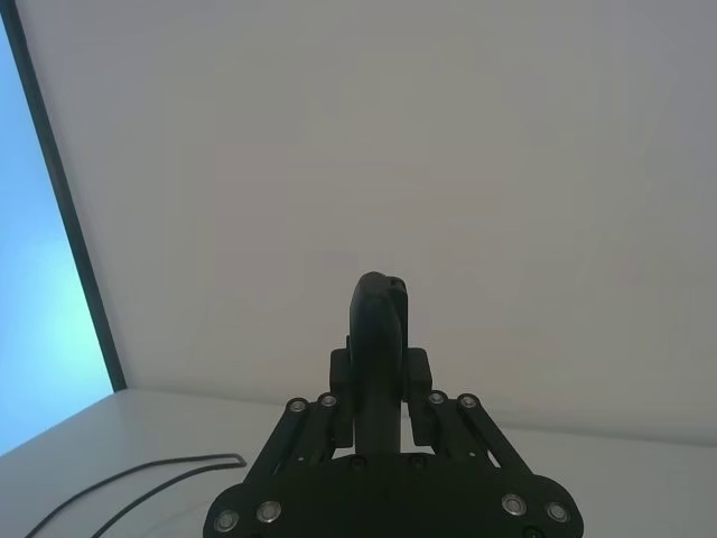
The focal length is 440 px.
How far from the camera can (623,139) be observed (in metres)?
0.436

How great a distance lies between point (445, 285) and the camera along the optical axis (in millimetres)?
543

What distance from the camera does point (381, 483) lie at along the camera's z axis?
0.105 metres

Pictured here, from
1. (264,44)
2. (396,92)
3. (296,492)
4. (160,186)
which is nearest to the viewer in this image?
(296,492)

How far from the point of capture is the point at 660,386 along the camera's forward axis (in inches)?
19.00

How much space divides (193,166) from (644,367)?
2.071 feet

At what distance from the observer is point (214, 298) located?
0.686m

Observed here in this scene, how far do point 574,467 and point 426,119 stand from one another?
40.4 centimetres

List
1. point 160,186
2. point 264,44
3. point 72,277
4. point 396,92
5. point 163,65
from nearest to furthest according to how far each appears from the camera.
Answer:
point 396,92 → point 264,44 → point 163,65 → point 160,186 → point 72,277

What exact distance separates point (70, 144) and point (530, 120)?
697 millimetres

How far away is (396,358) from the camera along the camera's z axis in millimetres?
155

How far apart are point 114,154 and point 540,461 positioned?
0.722m

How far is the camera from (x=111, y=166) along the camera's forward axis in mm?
689

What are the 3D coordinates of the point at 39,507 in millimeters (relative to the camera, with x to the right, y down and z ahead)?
(-366, 271, 497)

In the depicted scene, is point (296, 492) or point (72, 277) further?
point (72, 277)

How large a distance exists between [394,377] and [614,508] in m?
0.364

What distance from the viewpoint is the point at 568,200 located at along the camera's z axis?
46.7 cm

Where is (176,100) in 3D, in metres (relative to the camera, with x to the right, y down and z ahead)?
(-0.259, -0.237, 0.614)

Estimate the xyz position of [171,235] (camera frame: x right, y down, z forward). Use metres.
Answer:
(-0.294, -0.052, 0.683)

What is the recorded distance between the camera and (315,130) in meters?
0.552

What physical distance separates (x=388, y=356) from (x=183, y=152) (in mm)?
584

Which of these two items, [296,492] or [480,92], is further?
[480,92]

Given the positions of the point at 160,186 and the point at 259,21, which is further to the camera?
the point at 160,186
